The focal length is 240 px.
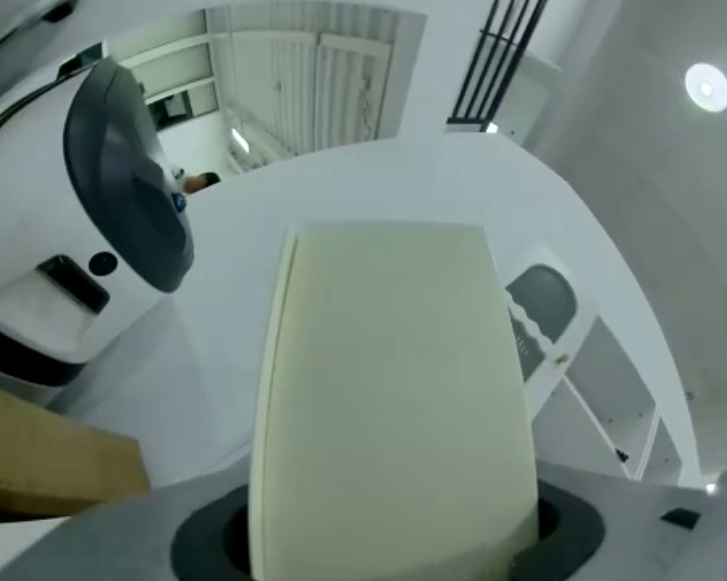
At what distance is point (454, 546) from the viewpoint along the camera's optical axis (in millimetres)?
46

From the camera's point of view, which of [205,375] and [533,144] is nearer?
[205,375]

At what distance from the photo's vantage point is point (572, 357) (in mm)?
432

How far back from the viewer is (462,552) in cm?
4.5

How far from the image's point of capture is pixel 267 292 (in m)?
0.73

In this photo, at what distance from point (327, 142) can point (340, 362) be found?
111.13 inches

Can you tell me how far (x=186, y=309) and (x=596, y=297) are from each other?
1.73 meters

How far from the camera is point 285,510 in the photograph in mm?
54

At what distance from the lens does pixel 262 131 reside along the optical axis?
347.7cm

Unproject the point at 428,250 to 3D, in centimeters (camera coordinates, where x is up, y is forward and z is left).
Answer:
(1.7, 10.0, -2.7)

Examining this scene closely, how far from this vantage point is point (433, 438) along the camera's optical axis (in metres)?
0.07

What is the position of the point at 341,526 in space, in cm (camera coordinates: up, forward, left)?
(-6.9, 5.2, 0.8)

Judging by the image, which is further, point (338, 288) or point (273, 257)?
point (273, 257)

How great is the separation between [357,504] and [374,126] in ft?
6.45

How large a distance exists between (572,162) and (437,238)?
4.55 meters

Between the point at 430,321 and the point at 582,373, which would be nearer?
the point at 430,321

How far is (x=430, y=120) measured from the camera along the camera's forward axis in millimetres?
1489

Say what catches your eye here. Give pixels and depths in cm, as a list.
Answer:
- board [391,409]: 7.0 cm
